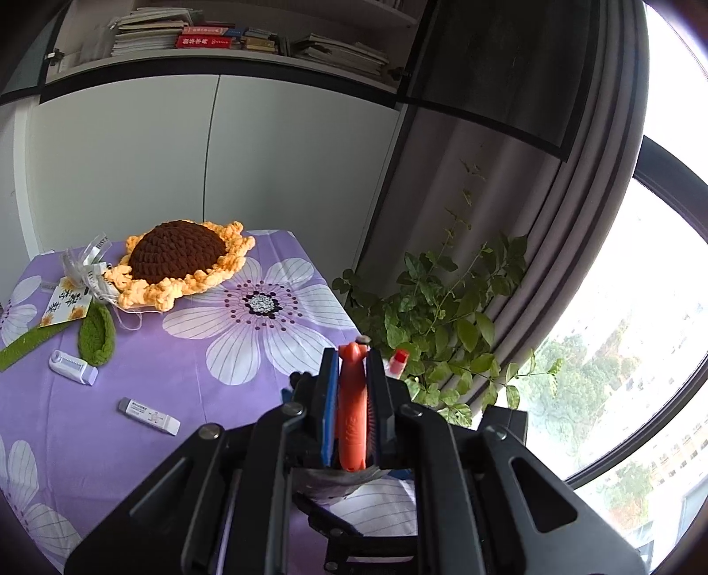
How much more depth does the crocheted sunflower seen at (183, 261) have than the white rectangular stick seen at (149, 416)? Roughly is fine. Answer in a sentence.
The crocheted sunflower seen at (183, 261) is farther by 9 cm.
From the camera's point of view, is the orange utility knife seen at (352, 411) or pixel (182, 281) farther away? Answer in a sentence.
Pixel (182, 281) is farther.
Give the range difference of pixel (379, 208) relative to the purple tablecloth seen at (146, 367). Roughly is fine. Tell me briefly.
Roughly 71 cm farther from the camera.
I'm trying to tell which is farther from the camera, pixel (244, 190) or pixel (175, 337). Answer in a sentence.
Pixel (244, 190) is more distant.
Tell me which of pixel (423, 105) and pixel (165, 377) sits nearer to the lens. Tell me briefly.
pixel (165, 377)
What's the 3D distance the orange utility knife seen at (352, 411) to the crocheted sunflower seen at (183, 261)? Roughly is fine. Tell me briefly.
Roughly 26 cm in a straight line.
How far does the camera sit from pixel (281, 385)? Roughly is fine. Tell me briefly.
26 cm, roughly.
